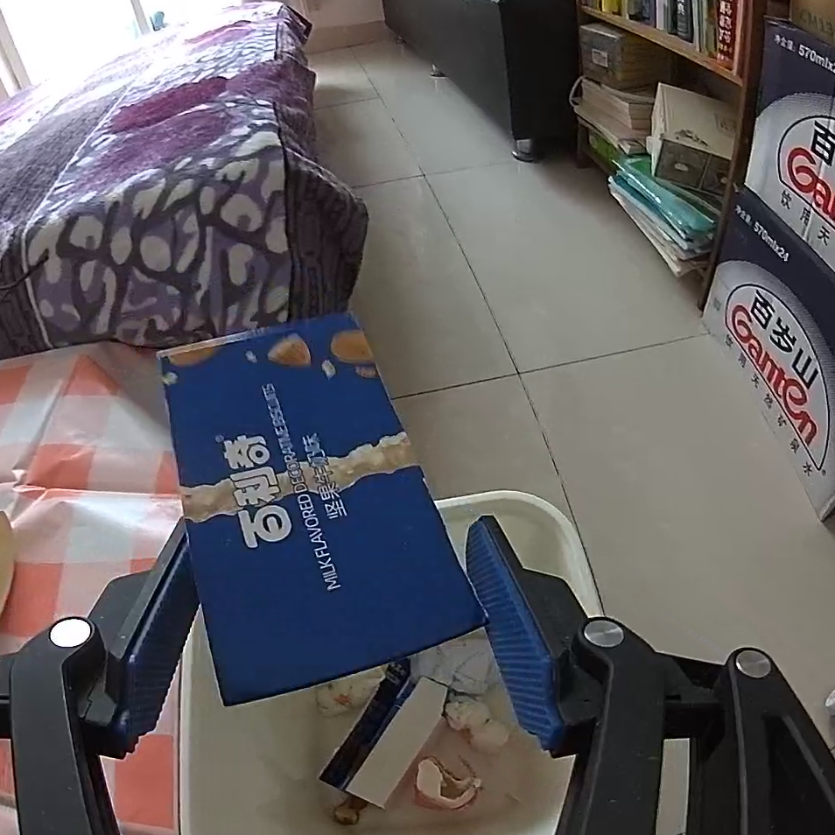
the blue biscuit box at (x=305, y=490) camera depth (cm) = 11.0
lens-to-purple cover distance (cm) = 49.8
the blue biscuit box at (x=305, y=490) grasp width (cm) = 5.1
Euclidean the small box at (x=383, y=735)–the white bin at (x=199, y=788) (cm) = 24.1
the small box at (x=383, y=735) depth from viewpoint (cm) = 41.0
